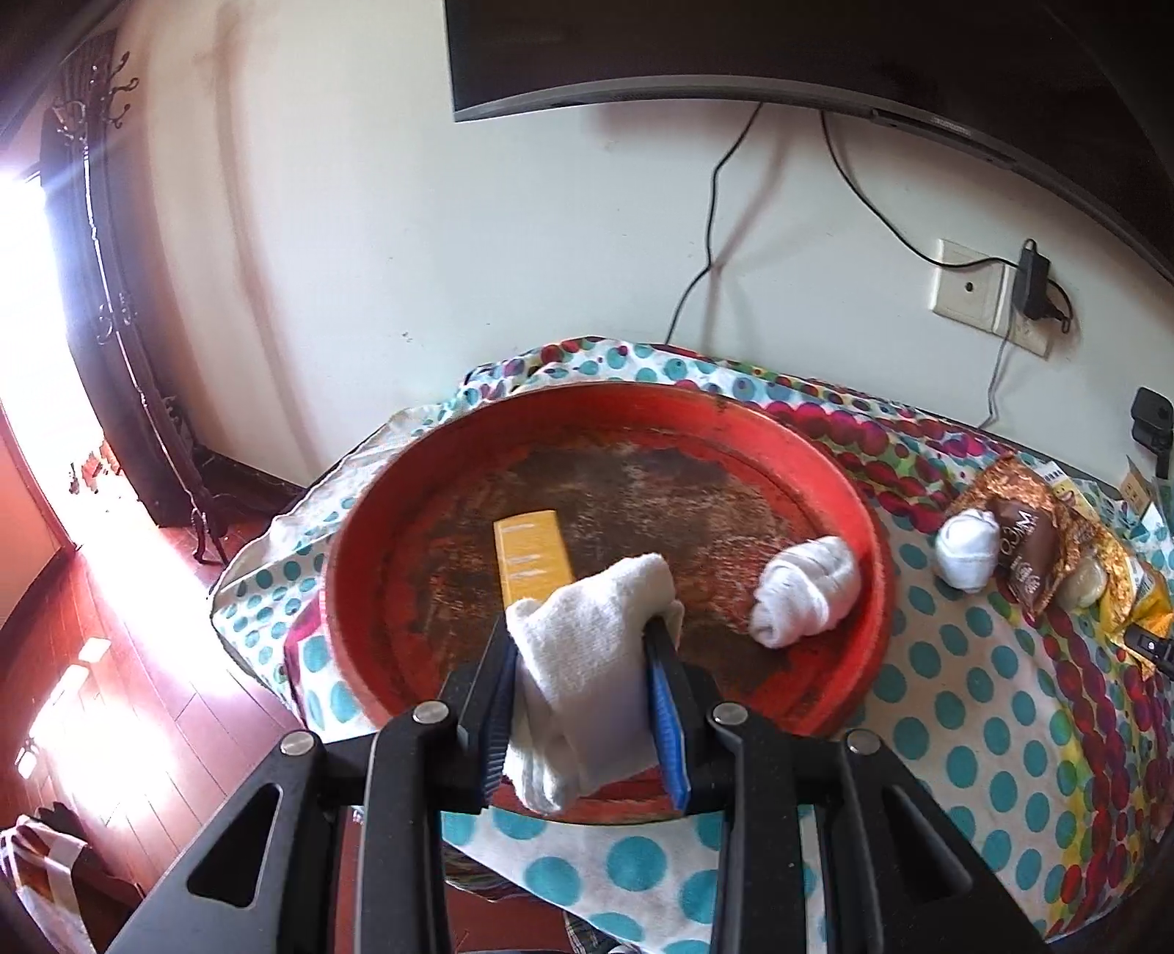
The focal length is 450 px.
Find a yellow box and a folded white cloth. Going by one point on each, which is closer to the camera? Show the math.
Yellow box: pixel (529, 551), depth ~ 20.7 cm
Folded white cloth: pixel (587, 660), depth ~ 9.7 cm
Comparison: 9.7 < 20.7
Answer: folded white cloth
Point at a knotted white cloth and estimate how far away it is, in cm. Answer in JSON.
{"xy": [803, 591], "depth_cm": 20.0}
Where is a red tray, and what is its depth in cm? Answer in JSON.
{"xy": [734, 422], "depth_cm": 33.7}
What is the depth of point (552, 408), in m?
0.37
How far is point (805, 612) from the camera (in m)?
0.20
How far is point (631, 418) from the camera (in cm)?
37.7
